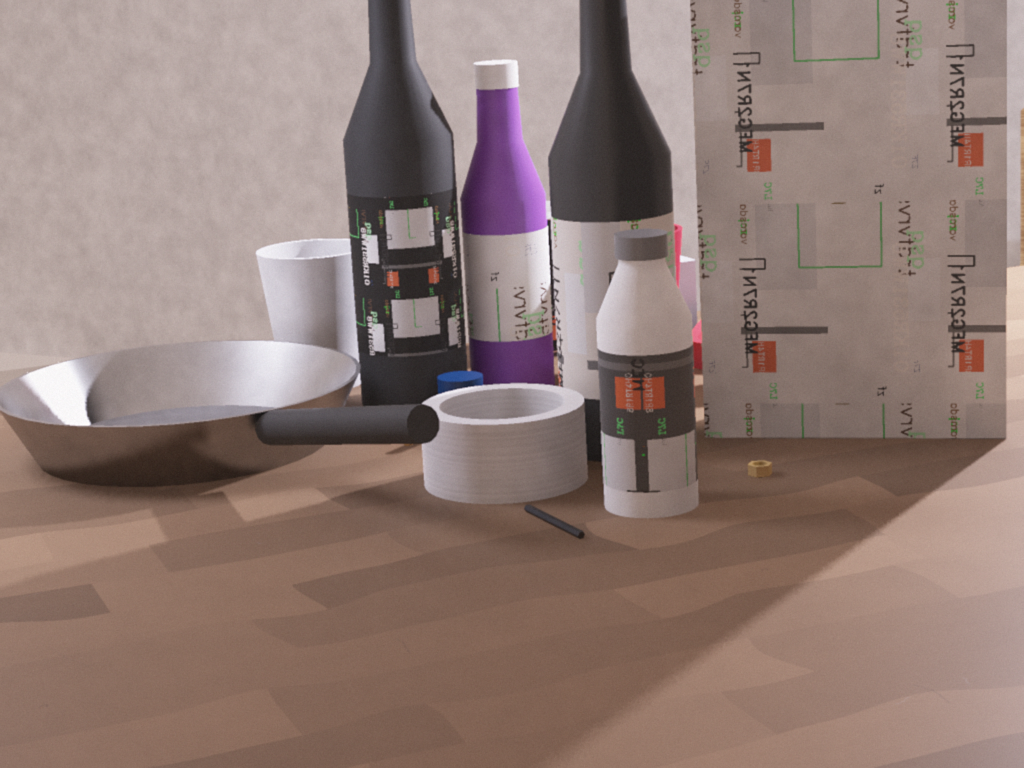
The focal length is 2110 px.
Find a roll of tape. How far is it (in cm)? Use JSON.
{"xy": [506, 445], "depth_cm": 122.4}
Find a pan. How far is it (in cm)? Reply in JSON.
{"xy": [197, 396], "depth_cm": 149.3}
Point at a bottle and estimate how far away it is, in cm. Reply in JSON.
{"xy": [505, 241], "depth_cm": 145.8}
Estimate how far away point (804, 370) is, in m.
1.32
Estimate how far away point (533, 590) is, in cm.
108.0
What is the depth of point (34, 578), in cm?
114.4
